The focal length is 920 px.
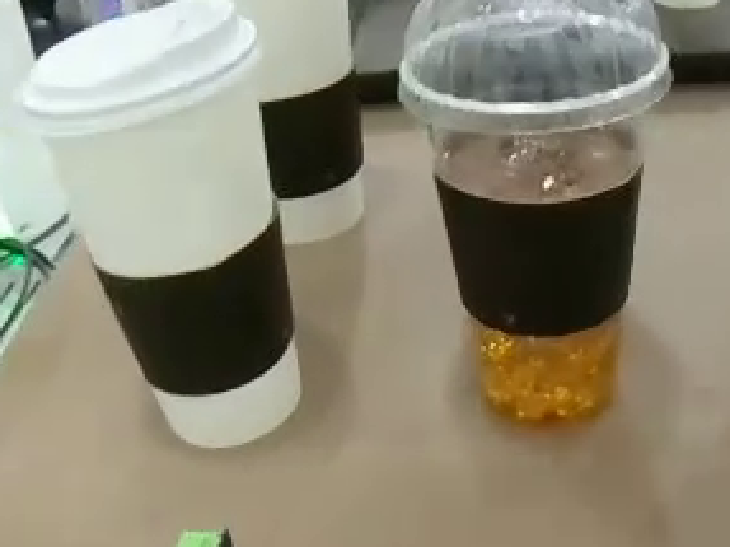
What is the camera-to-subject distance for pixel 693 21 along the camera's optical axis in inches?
27.86

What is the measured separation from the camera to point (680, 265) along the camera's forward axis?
43.5cm

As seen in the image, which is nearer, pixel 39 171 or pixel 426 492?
pixel 426 492

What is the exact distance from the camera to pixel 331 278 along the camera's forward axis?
47.4 cm

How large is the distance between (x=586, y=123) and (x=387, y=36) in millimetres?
528

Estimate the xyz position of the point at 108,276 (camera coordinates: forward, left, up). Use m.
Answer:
(0.335, 0.096, -0.001)

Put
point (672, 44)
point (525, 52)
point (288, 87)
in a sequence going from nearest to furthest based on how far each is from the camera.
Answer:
point (525, 52) < point (288, 87) < point (672, 44)

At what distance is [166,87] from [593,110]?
13.3 centimetres

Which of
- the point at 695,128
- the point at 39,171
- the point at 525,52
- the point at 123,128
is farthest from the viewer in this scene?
the point at 39,171

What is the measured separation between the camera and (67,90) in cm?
28.9

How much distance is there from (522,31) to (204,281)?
0.14m

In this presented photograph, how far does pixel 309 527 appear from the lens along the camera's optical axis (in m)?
0.34

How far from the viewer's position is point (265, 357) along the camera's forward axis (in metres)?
0.36

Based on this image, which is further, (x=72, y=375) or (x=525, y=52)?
(x=72, y=375)

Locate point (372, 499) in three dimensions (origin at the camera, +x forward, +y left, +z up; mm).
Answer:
(342, -2, -85)

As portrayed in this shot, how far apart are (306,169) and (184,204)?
17.4 cm

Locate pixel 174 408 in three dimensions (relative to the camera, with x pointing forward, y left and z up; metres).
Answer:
(0.375, 0.080, -0.055)

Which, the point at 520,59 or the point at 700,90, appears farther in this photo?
the point at 700,90

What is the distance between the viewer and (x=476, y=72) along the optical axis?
27.2 centimetres

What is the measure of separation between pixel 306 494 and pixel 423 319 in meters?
0.12

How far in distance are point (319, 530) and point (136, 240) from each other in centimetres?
12.5

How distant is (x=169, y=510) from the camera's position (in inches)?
13.96

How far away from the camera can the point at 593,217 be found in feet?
0.96
